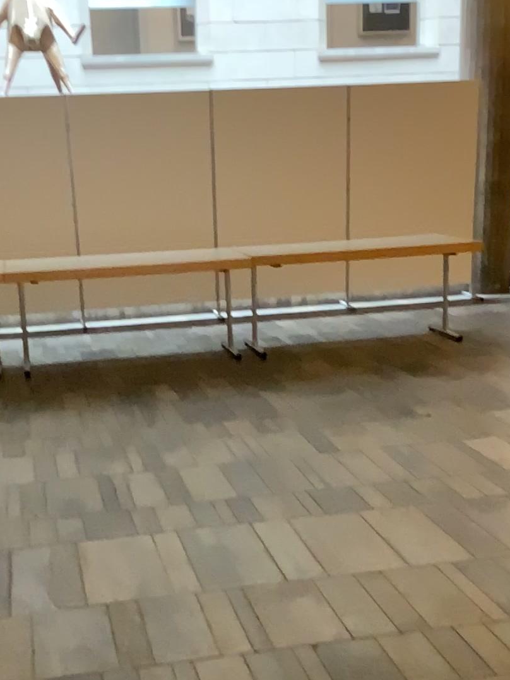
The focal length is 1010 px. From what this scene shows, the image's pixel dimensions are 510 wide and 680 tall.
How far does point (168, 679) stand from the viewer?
2.83 m

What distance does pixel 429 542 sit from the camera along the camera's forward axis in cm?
381

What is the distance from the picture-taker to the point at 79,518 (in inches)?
164

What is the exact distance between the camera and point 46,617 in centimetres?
324

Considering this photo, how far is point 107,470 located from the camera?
478 cm

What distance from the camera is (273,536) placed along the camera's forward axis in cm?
391
